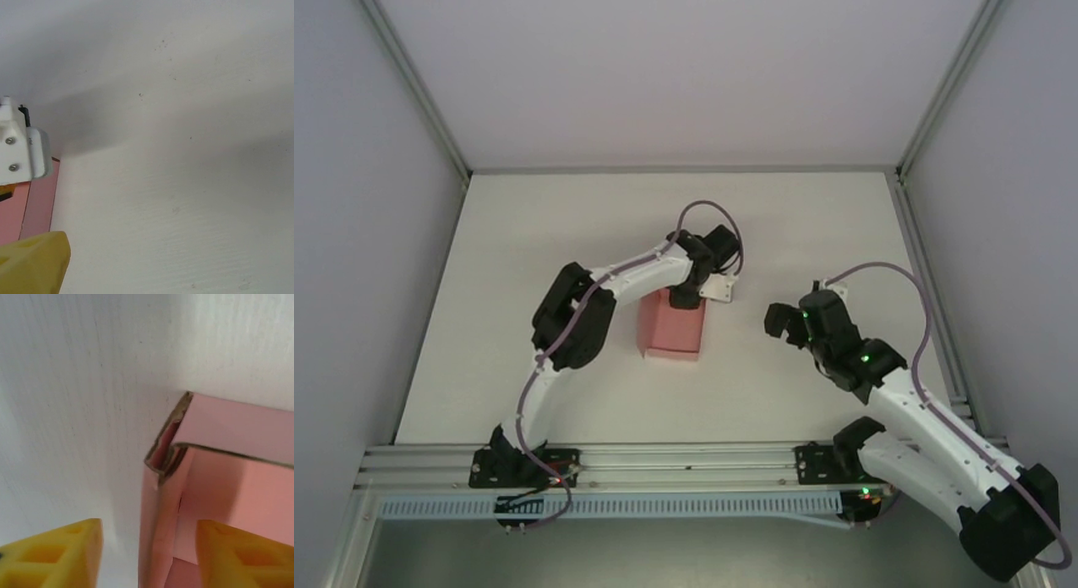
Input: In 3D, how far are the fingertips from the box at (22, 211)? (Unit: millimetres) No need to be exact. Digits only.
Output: 176
